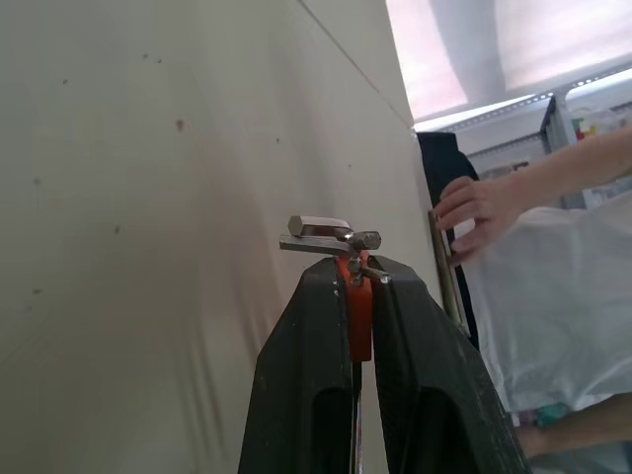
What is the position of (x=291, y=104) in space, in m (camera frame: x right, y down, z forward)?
(-0.013, -0.067, 0.192)

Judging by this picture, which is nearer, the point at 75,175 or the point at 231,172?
the point at 75,175

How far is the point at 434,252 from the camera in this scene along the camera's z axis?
20.52 inches

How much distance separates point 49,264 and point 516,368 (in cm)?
80.0

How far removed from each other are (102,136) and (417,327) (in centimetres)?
8.0

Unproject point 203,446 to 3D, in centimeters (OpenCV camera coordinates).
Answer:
(-2.7, 5.0, 9.2)

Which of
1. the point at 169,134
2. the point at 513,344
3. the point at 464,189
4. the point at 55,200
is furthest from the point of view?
the point at 513,344

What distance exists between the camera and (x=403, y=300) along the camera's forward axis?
73 mm

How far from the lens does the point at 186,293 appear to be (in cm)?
9.9

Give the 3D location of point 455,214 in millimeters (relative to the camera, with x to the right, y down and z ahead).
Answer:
(175, -31, 491)

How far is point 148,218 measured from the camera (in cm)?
9.4

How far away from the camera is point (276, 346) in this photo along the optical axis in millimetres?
68

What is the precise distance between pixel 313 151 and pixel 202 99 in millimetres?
84

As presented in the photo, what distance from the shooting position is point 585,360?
682mm

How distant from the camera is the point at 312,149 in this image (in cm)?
20.1

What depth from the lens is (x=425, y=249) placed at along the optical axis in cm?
46.2

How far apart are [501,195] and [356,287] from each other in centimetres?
48.2

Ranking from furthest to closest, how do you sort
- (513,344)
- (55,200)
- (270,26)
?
(513,344) → (270,26) → (55,200)

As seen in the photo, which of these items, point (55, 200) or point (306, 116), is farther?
point (306, 116)

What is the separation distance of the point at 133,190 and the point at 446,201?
469 mm

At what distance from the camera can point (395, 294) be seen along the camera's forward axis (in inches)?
2.94

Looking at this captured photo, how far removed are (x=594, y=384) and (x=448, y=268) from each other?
433mm

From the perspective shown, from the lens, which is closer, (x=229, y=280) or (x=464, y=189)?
(x=229, y=280)
